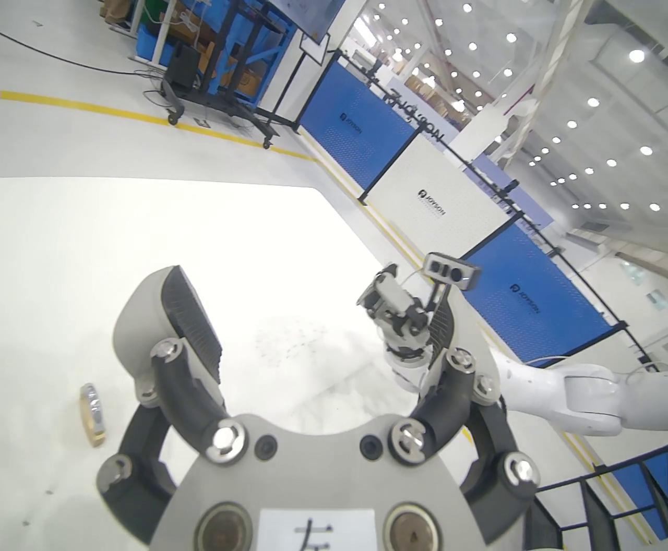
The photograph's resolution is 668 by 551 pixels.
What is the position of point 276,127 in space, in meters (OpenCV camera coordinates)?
(-0.623, -1.925, 3.182)

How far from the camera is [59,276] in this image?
249 millimetres

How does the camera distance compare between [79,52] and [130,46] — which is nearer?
[79,52]

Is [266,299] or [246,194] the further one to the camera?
[246,194]

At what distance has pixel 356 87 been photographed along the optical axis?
306.1cm

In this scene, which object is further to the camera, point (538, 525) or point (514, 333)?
point (514, 333)

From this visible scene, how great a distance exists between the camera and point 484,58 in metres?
5.07

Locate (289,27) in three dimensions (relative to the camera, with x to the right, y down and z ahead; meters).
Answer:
(-0.357, -2.567, 2.424)

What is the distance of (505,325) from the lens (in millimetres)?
2933

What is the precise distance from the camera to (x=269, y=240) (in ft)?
1.68

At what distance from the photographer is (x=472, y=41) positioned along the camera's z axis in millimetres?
4966

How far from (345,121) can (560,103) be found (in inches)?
202.50

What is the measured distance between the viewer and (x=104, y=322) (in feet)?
0.83

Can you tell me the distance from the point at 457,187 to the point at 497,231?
26.20 inches

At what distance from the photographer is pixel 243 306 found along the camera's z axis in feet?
1.24

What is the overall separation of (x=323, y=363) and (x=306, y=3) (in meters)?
2.81

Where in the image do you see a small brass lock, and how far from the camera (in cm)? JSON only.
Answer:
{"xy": [92, 414], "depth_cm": 20.0}
